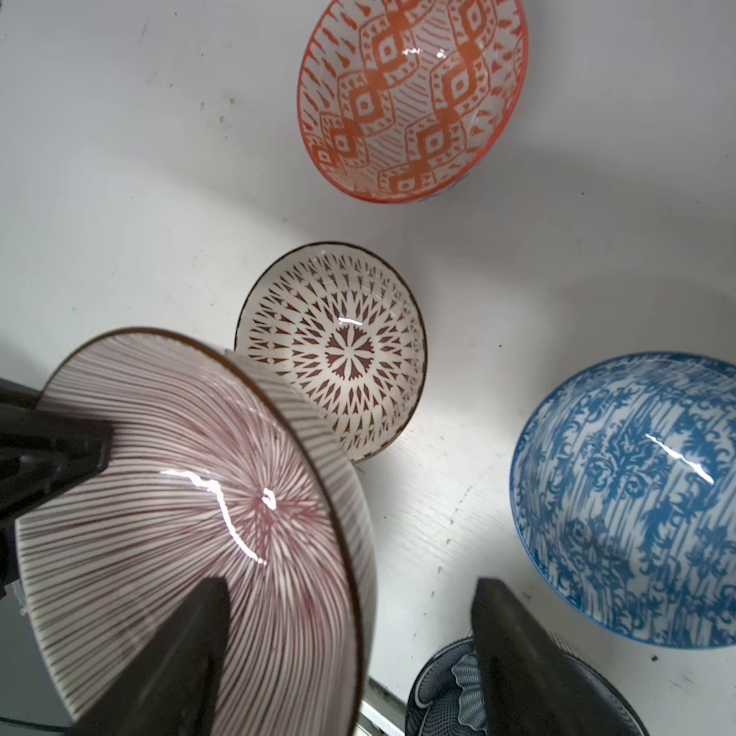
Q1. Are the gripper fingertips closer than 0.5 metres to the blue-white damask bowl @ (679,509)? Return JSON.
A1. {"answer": true}

